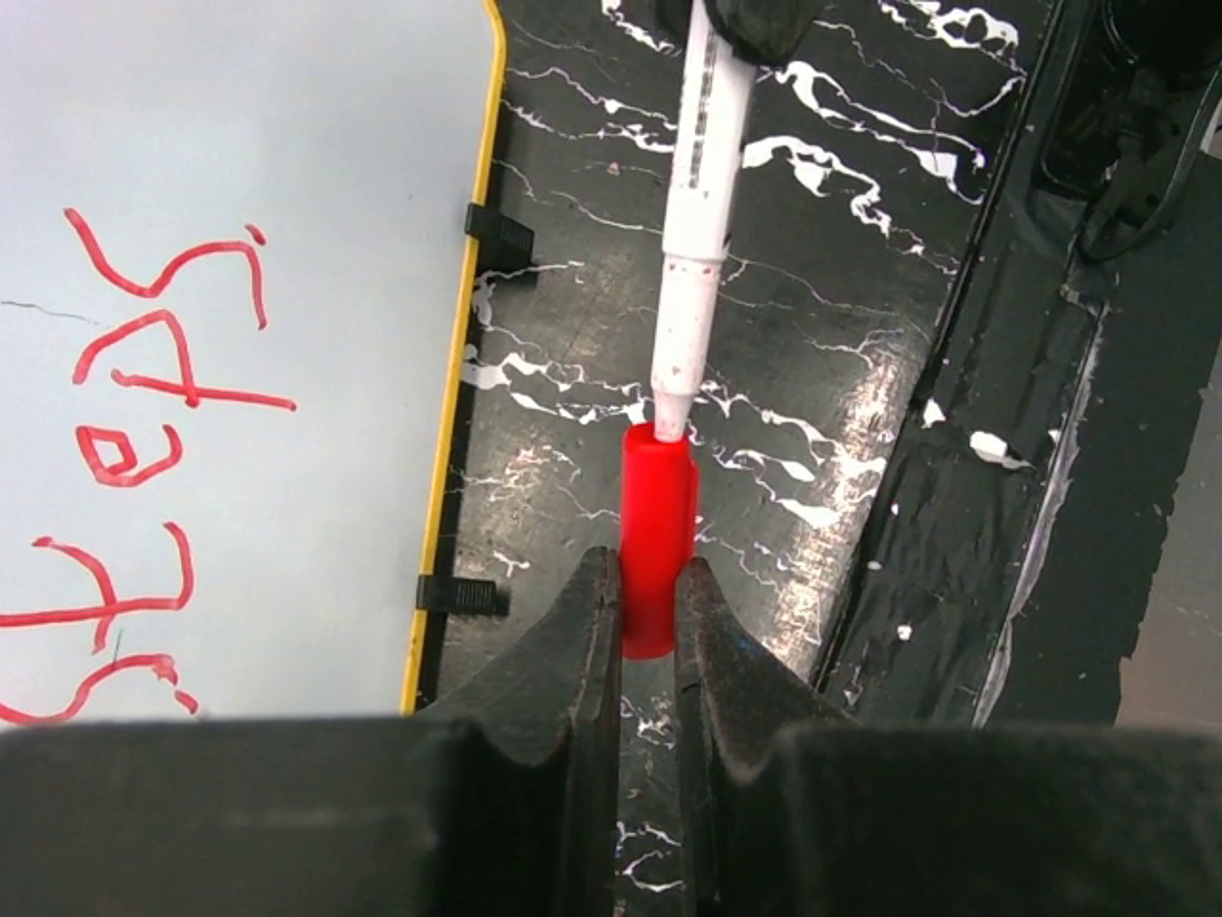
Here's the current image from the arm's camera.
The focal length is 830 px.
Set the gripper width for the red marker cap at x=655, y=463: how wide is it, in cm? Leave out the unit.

1.2

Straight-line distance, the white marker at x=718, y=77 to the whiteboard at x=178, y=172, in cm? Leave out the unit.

20.3

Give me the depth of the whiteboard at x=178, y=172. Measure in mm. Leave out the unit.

240

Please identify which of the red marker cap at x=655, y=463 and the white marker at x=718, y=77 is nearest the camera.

white marker

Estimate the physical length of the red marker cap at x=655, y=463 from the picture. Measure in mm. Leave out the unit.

37

